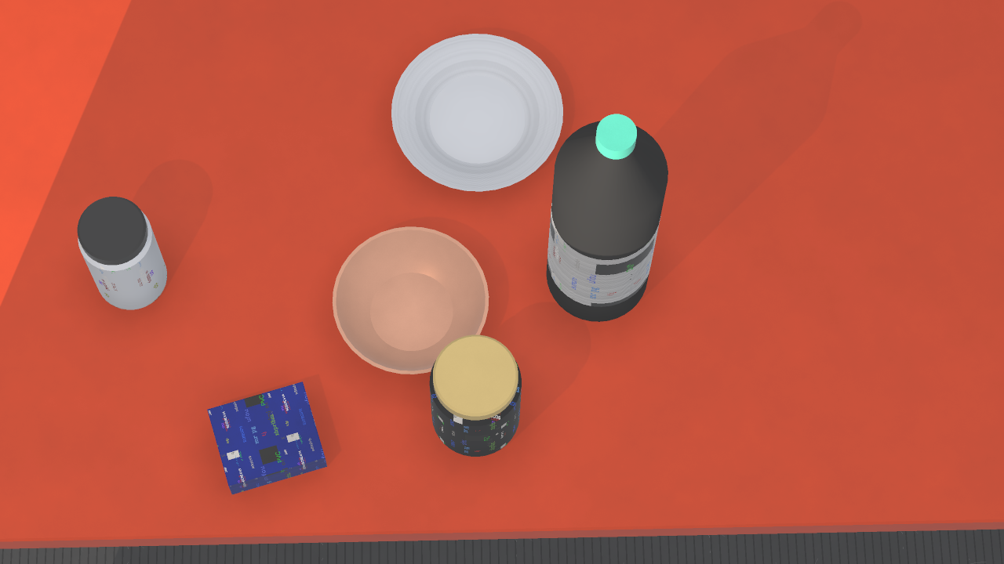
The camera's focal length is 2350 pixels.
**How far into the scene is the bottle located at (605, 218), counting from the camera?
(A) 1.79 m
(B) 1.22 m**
(A) 1.79 m

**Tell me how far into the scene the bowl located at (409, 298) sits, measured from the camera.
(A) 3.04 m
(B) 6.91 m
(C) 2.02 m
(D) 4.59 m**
(C) 2.02 m

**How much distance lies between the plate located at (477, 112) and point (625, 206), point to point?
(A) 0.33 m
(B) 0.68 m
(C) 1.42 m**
(A) 0.33 m

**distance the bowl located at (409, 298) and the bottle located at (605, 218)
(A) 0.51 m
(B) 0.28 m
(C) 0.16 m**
(B) 0.28 m

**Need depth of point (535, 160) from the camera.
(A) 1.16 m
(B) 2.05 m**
(B) 2.05 m

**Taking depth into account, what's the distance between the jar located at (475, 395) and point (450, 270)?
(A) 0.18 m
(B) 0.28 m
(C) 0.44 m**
(A) 0.18 m

